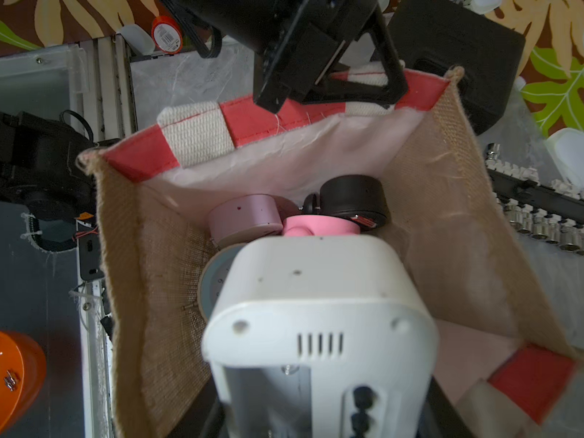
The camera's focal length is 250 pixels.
(1) Say whether the canvas bag @ (450, 227) sits closer to the lens than the point at (69, 342) does.
Solution: Yes
